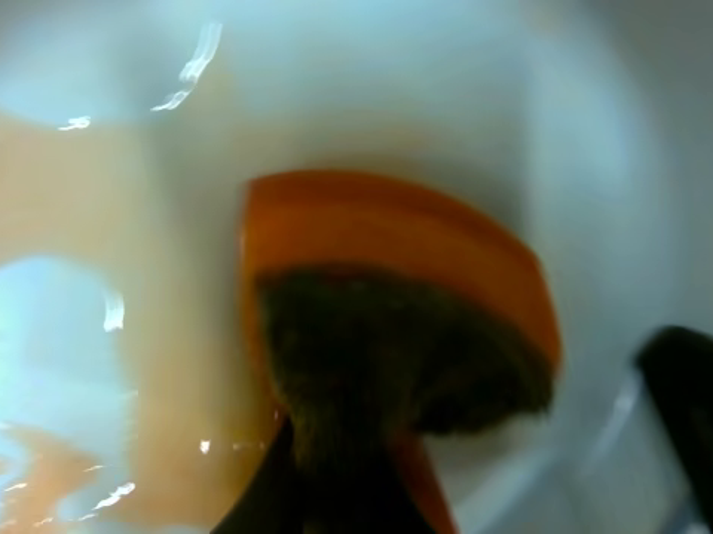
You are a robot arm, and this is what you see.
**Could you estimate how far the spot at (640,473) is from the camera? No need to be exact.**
~13cm

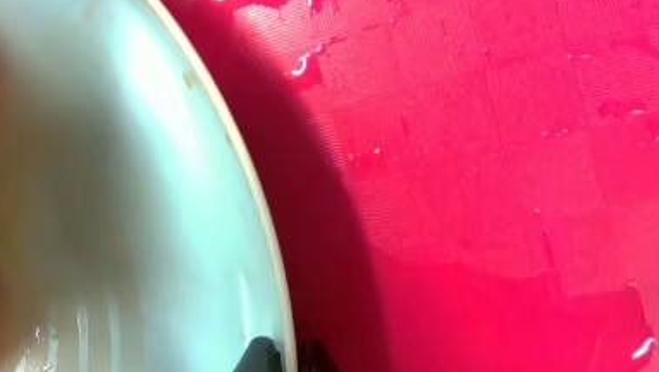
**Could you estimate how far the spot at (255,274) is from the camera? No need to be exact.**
~9cm

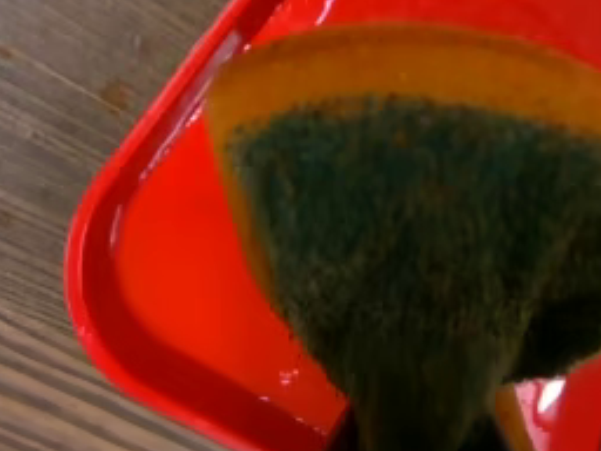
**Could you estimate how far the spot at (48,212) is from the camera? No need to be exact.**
~23cm

